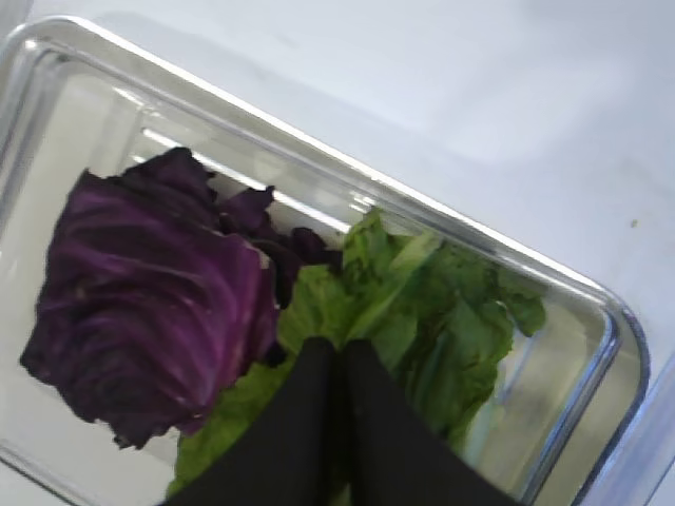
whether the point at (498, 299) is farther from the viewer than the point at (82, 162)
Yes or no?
no
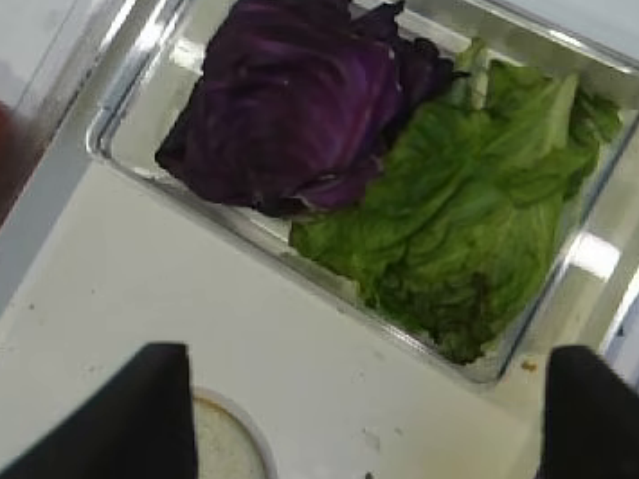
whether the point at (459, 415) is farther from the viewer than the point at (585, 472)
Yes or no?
yes
